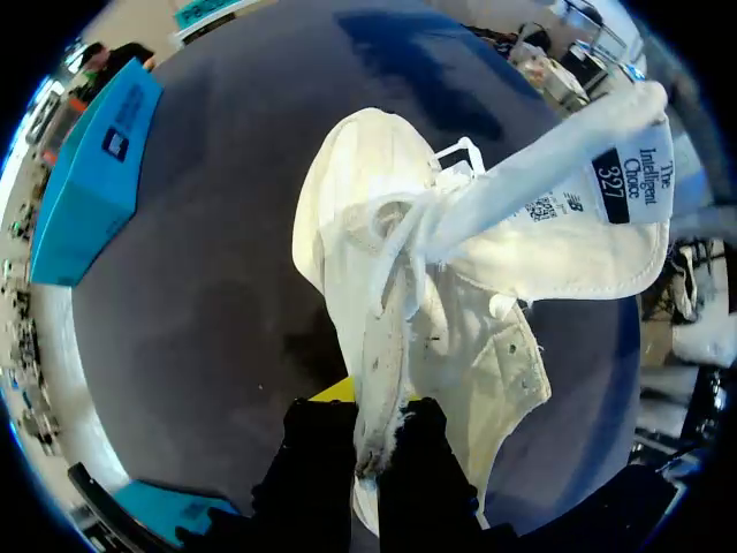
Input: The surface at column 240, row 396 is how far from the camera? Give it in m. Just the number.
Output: 0.194
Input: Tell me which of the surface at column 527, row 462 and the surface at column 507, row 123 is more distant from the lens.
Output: surface at column 507, row 123
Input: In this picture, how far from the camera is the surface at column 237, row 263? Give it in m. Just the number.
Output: 0.207
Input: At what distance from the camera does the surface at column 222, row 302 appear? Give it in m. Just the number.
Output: 0.204
